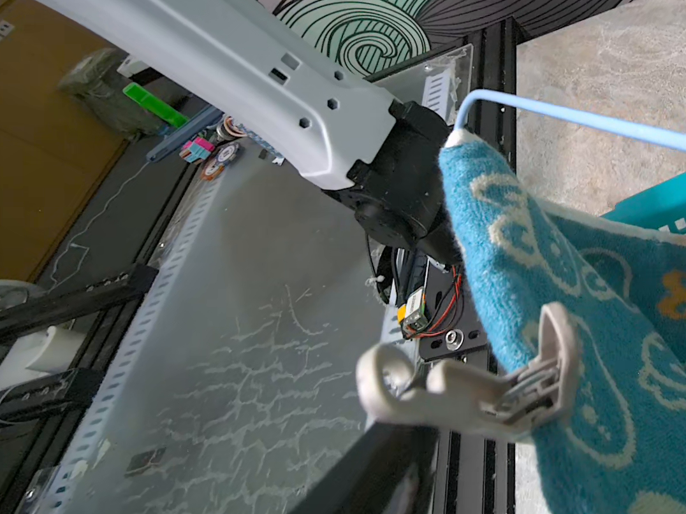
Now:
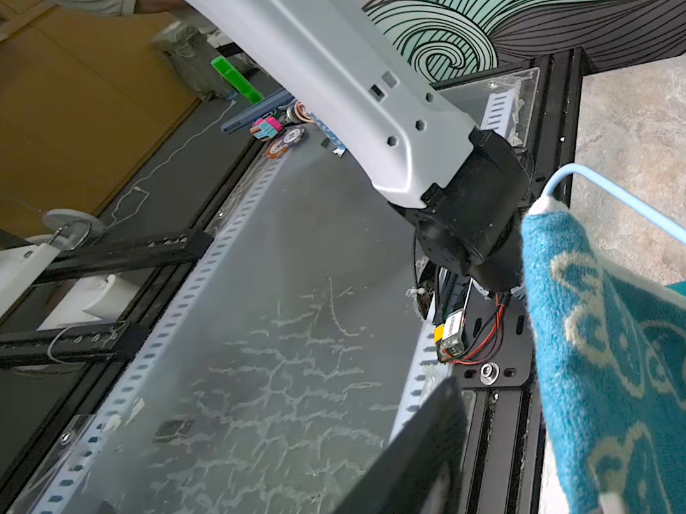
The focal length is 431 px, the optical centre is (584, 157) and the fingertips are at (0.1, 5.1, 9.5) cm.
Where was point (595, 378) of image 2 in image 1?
[524, 275]
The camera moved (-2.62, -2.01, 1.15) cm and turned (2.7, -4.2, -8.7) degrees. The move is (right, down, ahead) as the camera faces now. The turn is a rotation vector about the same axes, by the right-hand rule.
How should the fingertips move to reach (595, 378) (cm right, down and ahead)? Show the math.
Same point in image 1: (524, 275)
Lens distortion: small
Corrected for the turn = (524, 275) rotated by (-2.7, 4.2, 8.7) degrees = (537, 288)
Parallax in y = 288 - 378 = -90 px
Pixels from centre = 288 - 157 = 131 px
Depth = (focal length × move down - pixels from centre × move ahead) / parallax = (431 × (-2.01) - 131 × 1.15) / (-90) = (-866.31 - 150.65) / (-90) = -1016.96 / (-90) = 11.3 cm
Right of the camera ≈ 0.3 cm
Down from the camera ≈ 5.4 cm
Offset = (right, down, depth) - fingertips = (0.3, 5.4, 11.3) - (0.1, 5.1, 9.5) = (0.2, 0.3, 1.8) cm
Would the fingertips close on that exact spot? maybe
